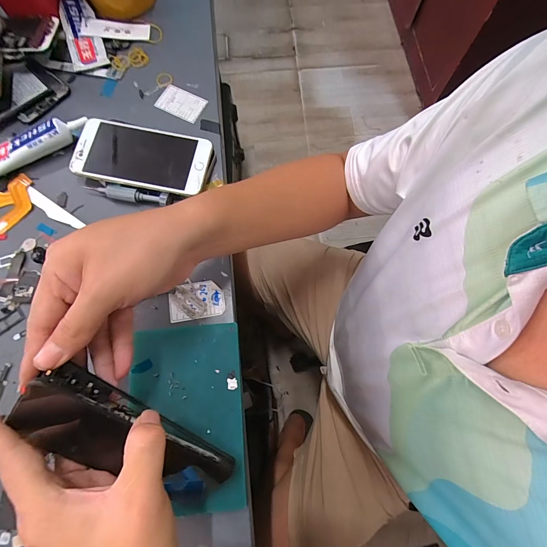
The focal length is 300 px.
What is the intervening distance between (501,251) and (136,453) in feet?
0.886

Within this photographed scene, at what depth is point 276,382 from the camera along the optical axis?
1.010m

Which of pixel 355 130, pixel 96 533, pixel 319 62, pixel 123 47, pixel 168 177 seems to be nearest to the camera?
pixel 96 533

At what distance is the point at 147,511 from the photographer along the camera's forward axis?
183 millimetres

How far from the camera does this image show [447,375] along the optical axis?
24.1cm

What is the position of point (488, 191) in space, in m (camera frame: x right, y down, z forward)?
(0.153, -0.059, 0.209)

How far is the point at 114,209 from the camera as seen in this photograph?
365 millimetres

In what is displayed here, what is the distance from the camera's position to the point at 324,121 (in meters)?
1.285

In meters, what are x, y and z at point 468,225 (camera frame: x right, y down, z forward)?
(0.148, -0.037, 0.224)

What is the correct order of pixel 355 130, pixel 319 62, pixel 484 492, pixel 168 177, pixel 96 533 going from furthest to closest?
pixel 319 62 > pixel 355 130 > pixel 168 177 > pixel 484 492 > pixel 96 533

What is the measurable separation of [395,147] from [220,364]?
280mm

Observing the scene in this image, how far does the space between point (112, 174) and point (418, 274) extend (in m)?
0.351

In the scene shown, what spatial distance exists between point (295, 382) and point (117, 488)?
2.848 ft

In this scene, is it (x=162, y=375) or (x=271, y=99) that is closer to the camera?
(x=162, y=375)

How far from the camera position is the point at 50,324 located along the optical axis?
0.217m

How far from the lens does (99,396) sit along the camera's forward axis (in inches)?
9.22

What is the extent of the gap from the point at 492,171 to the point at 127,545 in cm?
33.3

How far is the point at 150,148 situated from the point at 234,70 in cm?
129.4

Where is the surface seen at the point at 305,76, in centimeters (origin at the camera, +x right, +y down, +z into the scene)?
(15.0, -90.4, 136.1)

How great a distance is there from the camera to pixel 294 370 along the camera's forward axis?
1.015 metres

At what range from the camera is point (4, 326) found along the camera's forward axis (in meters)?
0.327

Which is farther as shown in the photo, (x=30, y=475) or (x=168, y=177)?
(x=168, y=177)

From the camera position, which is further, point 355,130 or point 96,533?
point 355,130
